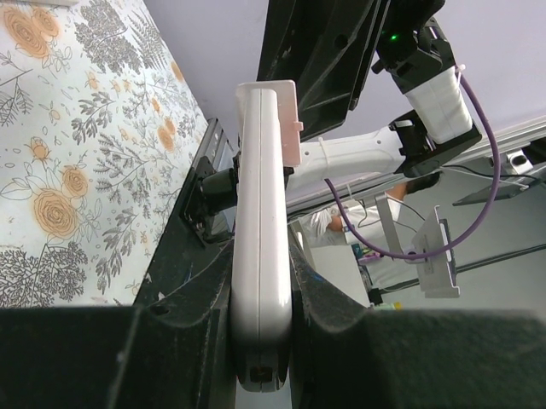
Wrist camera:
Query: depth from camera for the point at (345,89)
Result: Approx. 235 millimetres.
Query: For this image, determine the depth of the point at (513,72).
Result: Approx. 709 millimetres.
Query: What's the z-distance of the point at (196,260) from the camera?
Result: Approx. 470 millimetres.
